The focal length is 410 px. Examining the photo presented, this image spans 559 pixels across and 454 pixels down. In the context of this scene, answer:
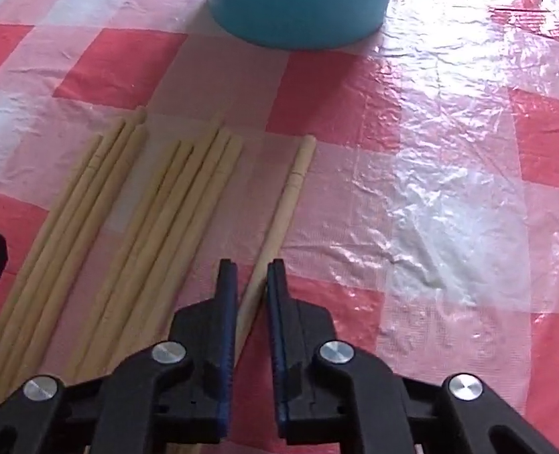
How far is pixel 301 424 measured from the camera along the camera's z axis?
70mm

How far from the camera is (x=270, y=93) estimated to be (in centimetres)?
17.2

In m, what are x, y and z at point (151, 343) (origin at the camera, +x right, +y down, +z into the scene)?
(-0.040, 0.038, 0.123)

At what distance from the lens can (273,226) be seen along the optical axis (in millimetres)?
143

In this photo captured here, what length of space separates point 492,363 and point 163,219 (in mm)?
123

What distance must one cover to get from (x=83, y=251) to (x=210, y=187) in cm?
5.3

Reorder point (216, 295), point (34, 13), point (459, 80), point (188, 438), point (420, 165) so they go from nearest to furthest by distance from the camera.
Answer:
point (188, 438) < point (216, 295) < point (420, 165) < point (459, 80) < point (34, 13)

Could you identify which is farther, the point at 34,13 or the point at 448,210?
the point at 34,13

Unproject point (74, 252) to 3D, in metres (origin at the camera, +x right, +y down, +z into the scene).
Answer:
(-0.074, 0.011, 0.137)

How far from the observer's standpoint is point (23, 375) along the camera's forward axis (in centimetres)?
11.4

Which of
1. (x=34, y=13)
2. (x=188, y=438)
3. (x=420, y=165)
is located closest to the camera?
(x=188, y=438)

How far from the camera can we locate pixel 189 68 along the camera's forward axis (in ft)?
0.59

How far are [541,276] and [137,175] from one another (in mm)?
159

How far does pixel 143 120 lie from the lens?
0.543ft

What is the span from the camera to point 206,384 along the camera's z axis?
0.08m

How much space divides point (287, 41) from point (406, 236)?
10.7 cm

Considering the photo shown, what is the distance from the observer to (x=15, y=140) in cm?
16.1

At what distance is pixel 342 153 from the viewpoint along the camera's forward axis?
0.16 m

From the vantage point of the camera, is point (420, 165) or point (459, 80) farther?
point (459, 80)

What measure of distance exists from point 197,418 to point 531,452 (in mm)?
60

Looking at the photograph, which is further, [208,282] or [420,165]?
[420,165]

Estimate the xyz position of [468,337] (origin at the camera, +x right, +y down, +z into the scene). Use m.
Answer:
(0.061, 0.037, 0.121)
